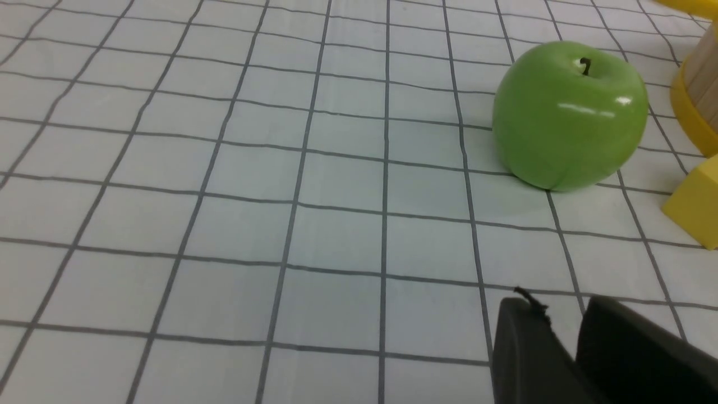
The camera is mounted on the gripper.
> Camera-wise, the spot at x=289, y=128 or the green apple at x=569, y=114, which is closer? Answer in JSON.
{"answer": "green apple at x=569, y=114"}
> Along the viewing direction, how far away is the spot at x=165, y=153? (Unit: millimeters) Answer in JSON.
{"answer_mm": 282}
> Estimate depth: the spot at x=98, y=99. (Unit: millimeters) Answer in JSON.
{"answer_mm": 305}
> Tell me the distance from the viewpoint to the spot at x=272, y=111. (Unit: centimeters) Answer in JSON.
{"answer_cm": 31.5}
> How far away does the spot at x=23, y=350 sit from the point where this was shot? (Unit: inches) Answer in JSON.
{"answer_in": 8.0}
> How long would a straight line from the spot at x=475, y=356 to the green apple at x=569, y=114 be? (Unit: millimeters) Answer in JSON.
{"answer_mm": 126}
